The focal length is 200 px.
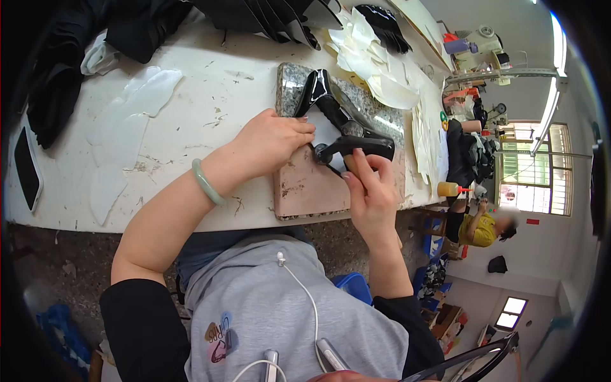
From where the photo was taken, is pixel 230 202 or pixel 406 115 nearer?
pixel 230 202

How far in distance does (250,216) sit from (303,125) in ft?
0.542

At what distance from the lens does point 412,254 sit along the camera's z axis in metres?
2.143

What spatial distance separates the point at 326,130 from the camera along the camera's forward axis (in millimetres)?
335

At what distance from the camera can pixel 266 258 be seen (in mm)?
337

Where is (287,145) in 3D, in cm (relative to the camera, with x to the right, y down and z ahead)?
(-2.3, -5.6, 24.0)

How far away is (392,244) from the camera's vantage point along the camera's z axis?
0.894 feet

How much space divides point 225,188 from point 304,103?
19.0 centimetres

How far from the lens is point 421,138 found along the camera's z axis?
58.8cm

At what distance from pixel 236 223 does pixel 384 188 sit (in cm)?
22.6

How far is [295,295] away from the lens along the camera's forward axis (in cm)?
22.4

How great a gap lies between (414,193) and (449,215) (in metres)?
1.465

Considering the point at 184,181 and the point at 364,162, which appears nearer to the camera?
the point at 184,181

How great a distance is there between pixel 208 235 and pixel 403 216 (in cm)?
201.1

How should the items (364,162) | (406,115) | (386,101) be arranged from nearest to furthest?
(364,162)
(386,101)
(406,115)

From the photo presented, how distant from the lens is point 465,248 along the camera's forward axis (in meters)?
2.407

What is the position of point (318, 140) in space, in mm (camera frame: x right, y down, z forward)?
(21, -86, 331)

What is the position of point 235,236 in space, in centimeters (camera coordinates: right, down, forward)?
(-14.7, 9.4, 38.0)

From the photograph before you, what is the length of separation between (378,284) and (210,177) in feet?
1.039

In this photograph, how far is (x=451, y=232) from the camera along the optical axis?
1563 millimetres

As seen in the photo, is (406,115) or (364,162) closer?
(364,162)

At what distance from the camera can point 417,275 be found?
223.2 centimetres

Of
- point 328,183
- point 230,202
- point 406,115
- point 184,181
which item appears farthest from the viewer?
point 406,115
